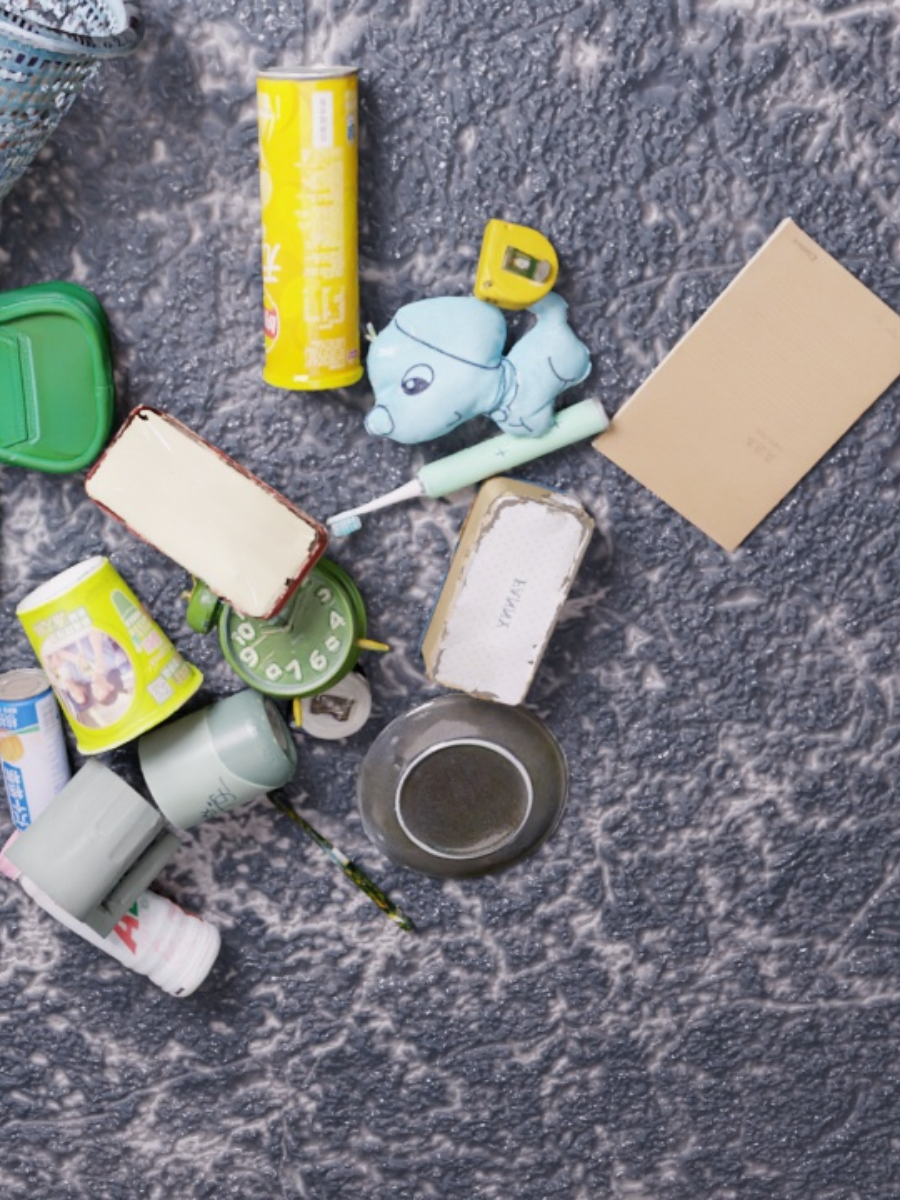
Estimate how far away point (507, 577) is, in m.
1.151
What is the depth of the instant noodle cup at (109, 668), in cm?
117.0
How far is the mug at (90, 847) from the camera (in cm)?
121.0
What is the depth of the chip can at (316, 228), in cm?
105.9
